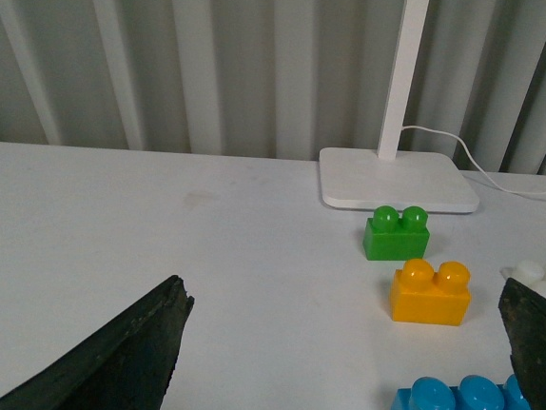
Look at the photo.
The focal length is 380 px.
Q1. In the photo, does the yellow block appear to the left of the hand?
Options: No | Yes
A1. No

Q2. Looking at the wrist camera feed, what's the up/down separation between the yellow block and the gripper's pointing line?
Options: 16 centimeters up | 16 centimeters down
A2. 16 centimeters down

